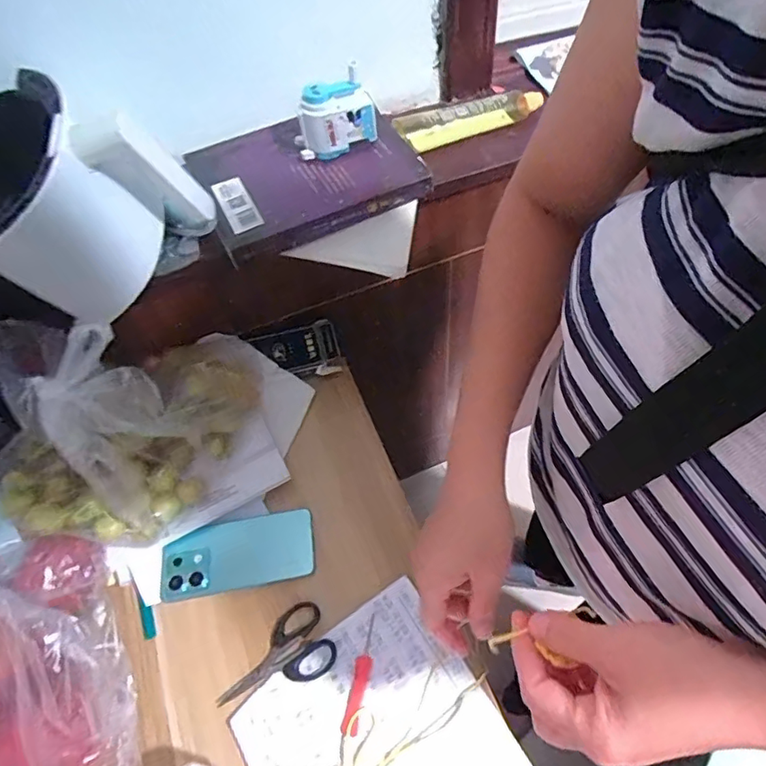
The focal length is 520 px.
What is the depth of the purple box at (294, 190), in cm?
59.3
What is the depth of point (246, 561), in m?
0.562
